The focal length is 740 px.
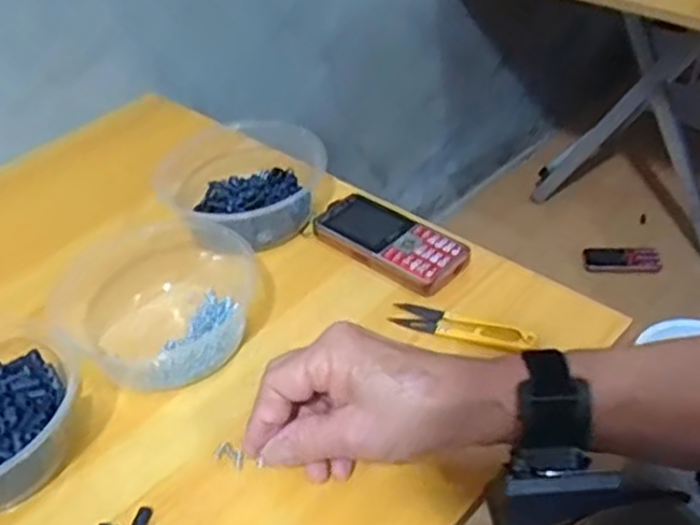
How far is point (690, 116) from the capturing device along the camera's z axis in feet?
5.045

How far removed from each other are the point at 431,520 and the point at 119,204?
20.48 inches

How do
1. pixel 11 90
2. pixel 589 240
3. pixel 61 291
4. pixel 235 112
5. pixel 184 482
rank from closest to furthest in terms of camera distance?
pixel 184 482 < pixel 61 291 < pixel 11 90 < pixel 235 112 < pixel 589 240

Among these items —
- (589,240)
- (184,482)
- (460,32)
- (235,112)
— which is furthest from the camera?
(589,240)

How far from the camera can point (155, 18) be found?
0.837 m

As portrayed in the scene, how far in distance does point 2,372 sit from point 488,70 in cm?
110.2

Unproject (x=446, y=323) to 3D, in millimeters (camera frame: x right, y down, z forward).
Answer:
(71, 45, 544)

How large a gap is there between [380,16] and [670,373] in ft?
2.766

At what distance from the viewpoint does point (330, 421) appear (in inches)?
15.55

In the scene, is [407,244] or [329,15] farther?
[329,15]

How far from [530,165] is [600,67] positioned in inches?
9.75

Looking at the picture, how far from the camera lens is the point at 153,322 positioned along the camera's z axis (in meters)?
0.578

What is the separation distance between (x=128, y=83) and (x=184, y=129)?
0.094 meters

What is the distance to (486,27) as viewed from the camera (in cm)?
130.6

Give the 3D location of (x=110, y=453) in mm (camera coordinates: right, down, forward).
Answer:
(-159, 127, 489)

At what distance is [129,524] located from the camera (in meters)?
0.440

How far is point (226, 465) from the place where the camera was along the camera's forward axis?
46.7 centimetres

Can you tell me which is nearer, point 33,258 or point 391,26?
point 33,258

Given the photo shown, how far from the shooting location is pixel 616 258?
1.332 m

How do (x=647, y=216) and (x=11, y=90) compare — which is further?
(x=647, y=216)

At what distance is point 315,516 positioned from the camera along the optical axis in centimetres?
44.8

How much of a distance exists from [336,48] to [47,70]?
16.83 inches

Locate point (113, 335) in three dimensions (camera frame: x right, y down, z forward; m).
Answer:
(-0.182, 0.056, 0.570)
